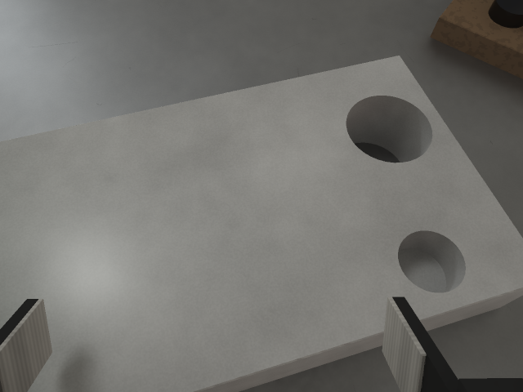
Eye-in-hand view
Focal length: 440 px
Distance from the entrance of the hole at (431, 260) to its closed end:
18 millimetres
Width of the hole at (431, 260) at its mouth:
26 millimetres
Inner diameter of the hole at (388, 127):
40 millimetres
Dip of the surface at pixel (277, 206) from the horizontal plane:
0°
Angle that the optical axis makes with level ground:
60°
